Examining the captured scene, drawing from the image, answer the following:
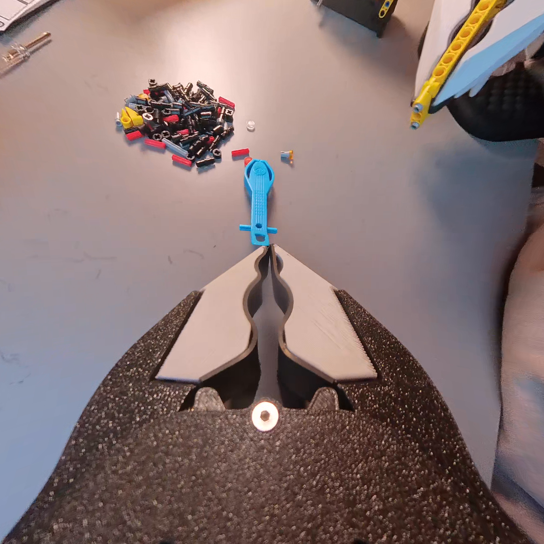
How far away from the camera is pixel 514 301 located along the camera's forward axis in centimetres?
18.7

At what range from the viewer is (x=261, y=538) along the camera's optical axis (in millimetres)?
37

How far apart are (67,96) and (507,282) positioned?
42.9cm

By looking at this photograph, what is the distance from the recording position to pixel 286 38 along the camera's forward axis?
0.858 feet

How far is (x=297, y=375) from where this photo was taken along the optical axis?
7.1cm

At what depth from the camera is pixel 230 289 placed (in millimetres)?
97

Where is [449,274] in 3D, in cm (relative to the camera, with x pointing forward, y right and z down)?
(21.1, 16.4, 0.3)

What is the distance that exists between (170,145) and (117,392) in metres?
0.20

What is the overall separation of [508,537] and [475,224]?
0.897 feet

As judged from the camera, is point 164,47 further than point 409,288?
Yes

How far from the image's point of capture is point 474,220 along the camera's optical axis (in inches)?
9.28

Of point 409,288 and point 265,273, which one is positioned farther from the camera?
point 409,288

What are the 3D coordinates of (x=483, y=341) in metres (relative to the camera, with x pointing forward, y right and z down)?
(0.197, 0.183, 0.060)

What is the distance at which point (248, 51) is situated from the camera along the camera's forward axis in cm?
24.5

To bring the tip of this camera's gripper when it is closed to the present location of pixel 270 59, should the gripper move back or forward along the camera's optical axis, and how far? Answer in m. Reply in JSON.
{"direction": "forward", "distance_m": 0.095}

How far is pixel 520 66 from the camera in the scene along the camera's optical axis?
288 mm

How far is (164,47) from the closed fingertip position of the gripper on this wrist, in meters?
0.24

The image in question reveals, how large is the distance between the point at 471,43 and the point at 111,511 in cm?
25.4

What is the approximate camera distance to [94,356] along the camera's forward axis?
144 millimetres

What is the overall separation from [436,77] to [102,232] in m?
0.24

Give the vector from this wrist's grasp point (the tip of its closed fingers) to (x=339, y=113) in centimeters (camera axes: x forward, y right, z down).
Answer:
(9.1, 7.2, -15.5)

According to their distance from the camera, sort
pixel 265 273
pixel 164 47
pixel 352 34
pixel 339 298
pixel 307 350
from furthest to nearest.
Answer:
pixel 352 34 → pixel 164 47 → pixel 265 273 → pixel 339 298 → pixel 307 350

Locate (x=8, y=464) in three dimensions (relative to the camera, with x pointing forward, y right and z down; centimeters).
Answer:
(12.3, -14.2, 10.4)

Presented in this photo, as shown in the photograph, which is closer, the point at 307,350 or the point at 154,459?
the point at 154,459

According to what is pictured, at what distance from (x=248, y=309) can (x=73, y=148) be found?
0.20 metres

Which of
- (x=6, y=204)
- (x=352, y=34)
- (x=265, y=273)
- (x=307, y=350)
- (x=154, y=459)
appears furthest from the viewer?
(x=352, y=34)

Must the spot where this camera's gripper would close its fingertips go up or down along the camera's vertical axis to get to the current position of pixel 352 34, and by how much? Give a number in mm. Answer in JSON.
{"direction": "up", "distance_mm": 283}
